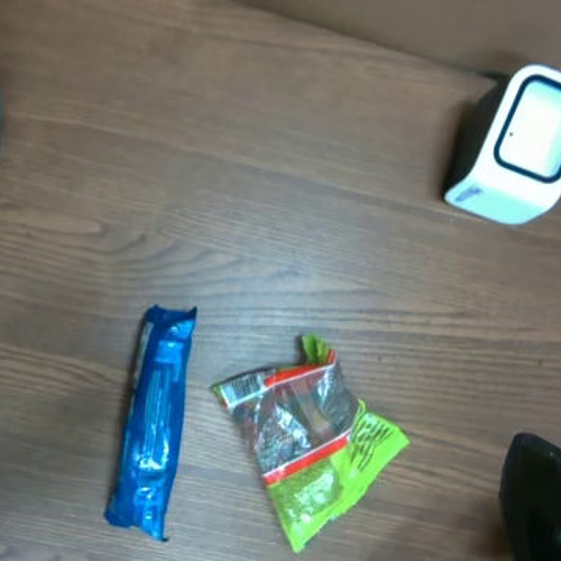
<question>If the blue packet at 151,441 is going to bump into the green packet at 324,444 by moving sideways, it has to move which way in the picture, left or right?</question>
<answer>right</answer>
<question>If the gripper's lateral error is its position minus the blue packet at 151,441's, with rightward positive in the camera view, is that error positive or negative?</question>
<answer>positive</answer>
